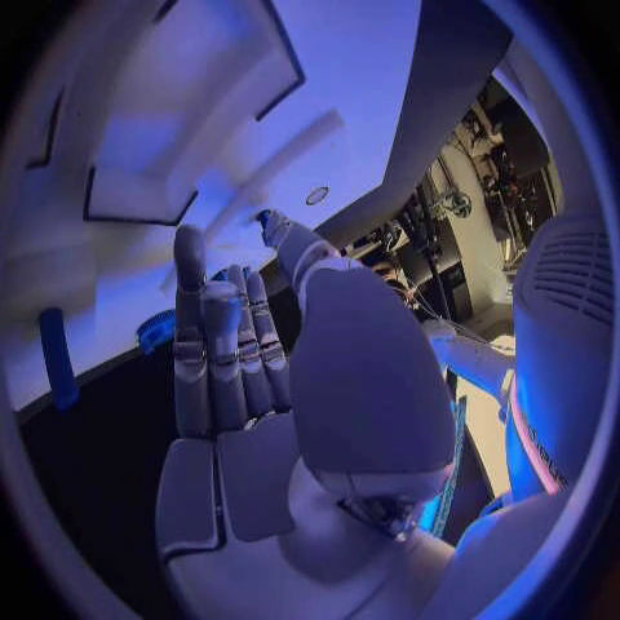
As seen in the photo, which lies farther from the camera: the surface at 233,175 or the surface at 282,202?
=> the surface at 282,202
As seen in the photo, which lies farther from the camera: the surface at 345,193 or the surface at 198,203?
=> the surface at 345,193
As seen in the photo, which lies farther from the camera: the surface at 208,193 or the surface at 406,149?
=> the surface at 406,149
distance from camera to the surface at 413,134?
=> 11.9 cm
